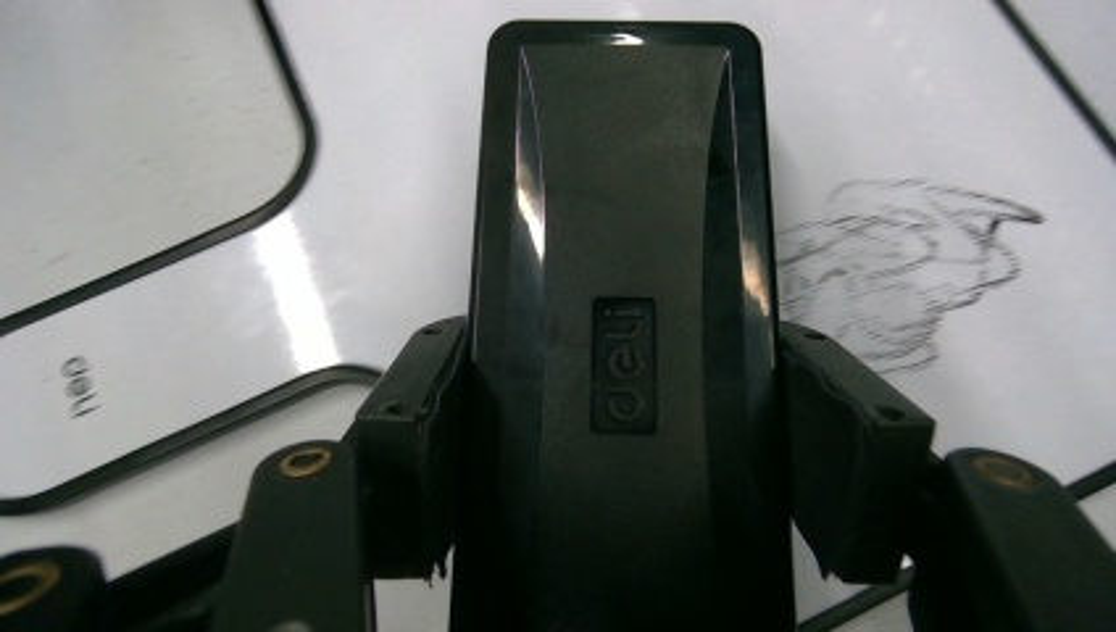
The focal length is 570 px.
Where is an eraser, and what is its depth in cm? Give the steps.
Pixel: (619, 330)
Edges: (469, 325), (775, 325)
Apparent span = 775 - 469 = 306 px
True span ≈ 4.2 cm
Depth = focal length · true span / apparent span = 570 · 4.2 / 306 = 7.8 cm
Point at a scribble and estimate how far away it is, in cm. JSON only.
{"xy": [909, 269], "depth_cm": 11.9}
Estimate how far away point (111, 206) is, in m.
0.13
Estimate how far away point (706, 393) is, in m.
0.07
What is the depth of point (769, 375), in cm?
7.6
